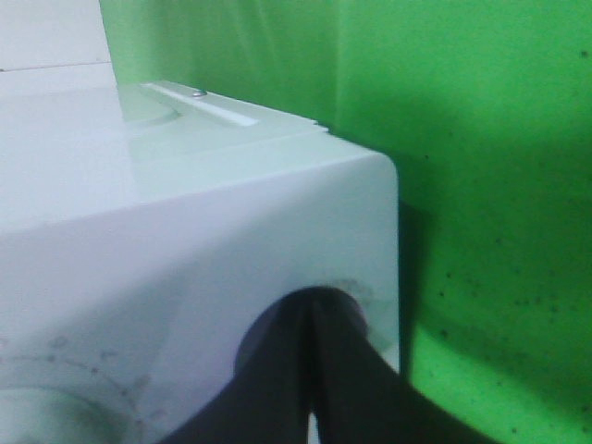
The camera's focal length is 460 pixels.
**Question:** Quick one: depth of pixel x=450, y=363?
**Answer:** Roughly 121 mm.

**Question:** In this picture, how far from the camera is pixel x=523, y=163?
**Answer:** Roughly 94 mm.

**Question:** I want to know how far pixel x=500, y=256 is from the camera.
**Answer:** Roughly 101 mm.

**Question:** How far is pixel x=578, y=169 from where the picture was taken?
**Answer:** Roughly 84 mm.

